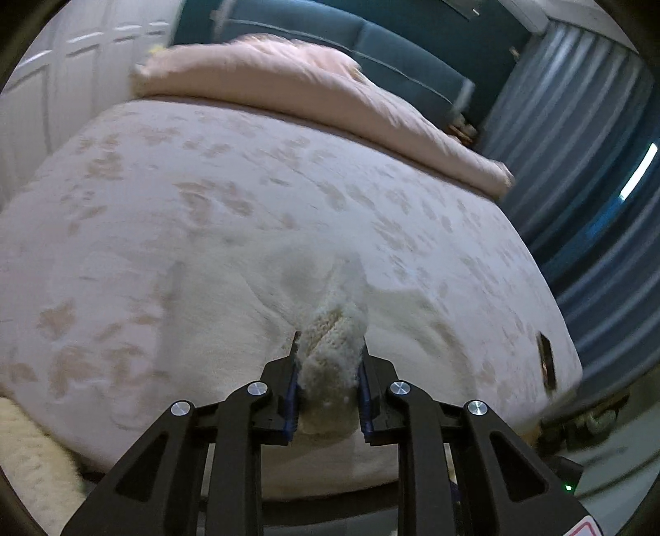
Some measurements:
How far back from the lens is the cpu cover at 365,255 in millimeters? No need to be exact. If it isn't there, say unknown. unknown
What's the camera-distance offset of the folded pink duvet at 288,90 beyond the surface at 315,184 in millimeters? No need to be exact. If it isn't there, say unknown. About 144 mm.
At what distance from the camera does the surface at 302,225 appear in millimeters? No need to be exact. The depth is 396 mm.
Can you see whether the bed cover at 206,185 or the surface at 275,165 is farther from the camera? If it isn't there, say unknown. The surface at 275,165 is further away.
